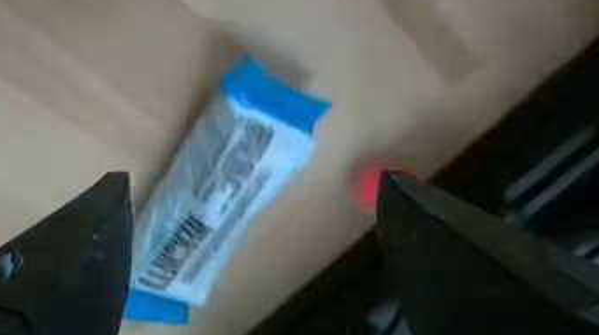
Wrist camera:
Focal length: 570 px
For the blue-and-white sweet, the width is 0.030m.
